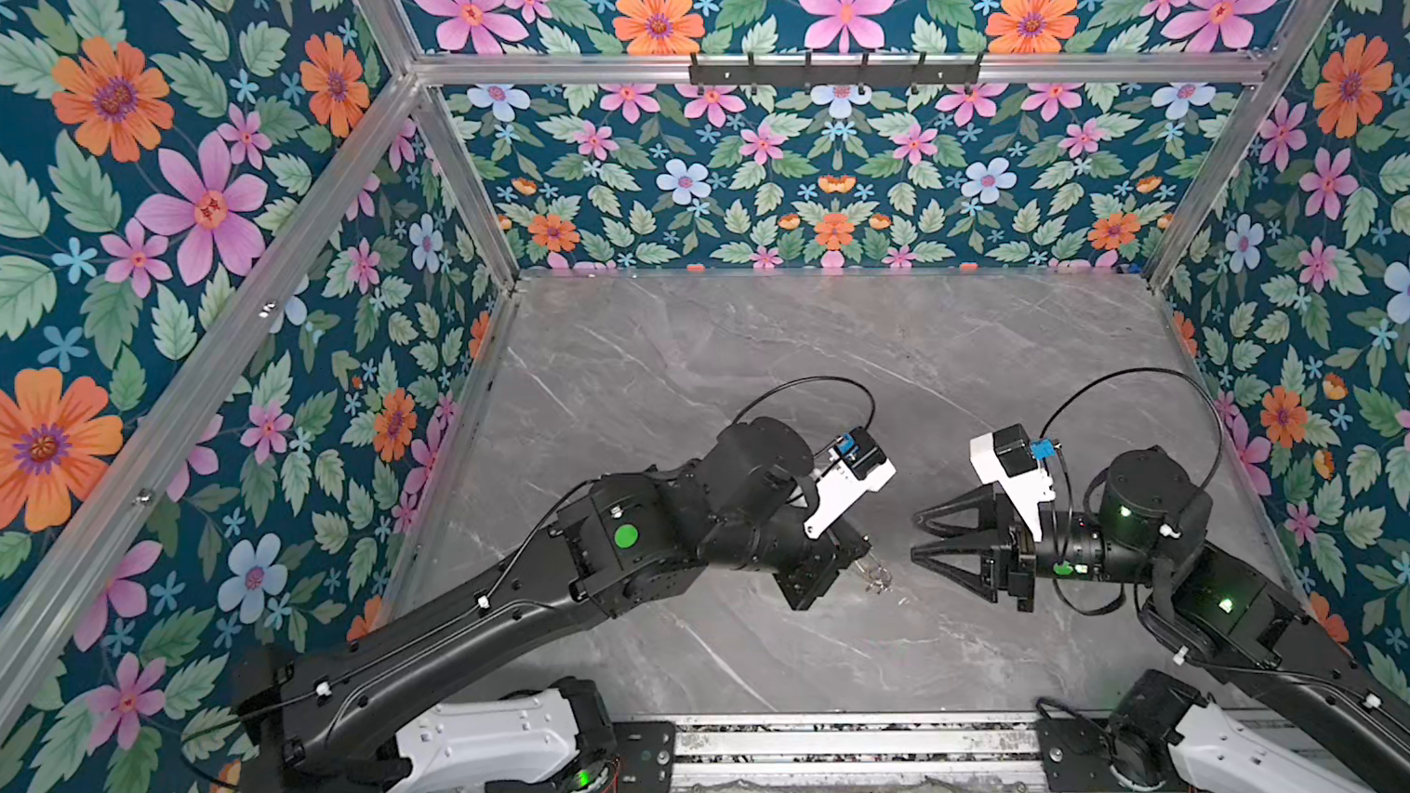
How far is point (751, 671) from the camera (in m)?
0.819
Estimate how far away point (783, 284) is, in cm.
122.4
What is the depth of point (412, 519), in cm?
98.6
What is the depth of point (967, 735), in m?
0.773
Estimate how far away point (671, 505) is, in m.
0.498
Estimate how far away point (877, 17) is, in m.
0.908
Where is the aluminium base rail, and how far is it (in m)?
(964, 753), 0.768 m
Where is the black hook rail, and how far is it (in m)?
(864, 73), 0.933 m
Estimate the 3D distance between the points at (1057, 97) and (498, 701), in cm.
101.8
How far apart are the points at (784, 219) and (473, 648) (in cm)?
87.9
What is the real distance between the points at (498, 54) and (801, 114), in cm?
43.5
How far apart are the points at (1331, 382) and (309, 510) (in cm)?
127.3
